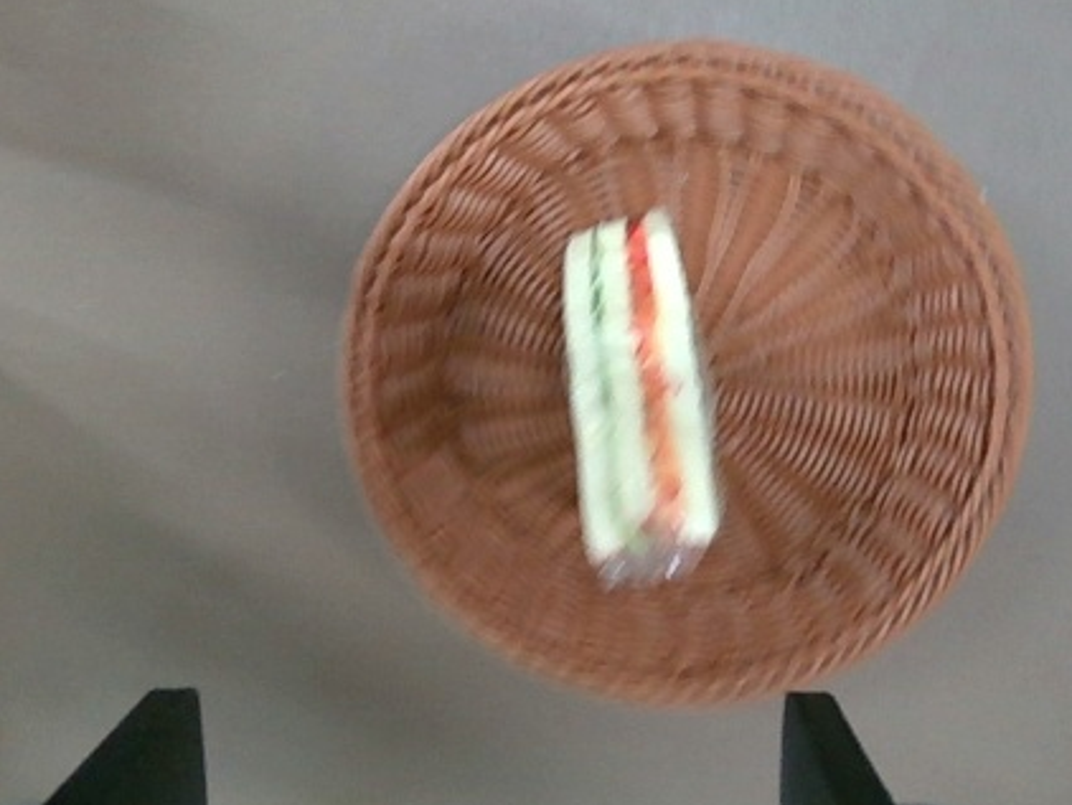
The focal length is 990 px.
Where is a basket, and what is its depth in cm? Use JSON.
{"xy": [852, 267], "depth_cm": 44.3}
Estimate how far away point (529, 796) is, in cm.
54.2
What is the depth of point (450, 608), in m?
0.456
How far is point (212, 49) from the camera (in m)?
0.453
